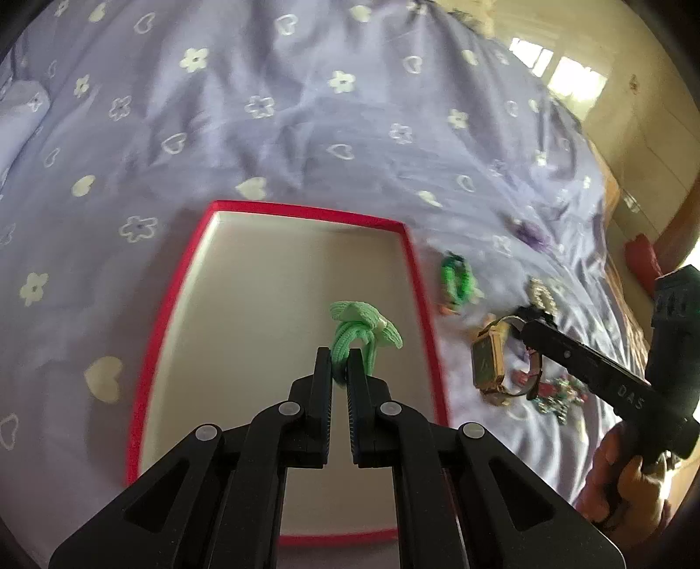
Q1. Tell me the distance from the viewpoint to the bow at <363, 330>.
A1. 11.9 centimetres.

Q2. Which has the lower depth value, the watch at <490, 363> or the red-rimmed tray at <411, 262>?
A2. The watch.

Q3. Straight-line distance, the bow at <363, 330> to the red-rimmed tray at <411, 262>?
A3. 15.6 centimetres.

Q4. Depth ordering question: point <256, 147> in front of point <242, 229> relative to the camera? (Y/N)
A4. N.

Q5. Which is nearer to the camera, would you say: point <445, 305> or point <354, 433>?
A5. Point <354, 433>.

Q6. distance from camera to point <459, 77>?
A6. 36.3 centimetres.

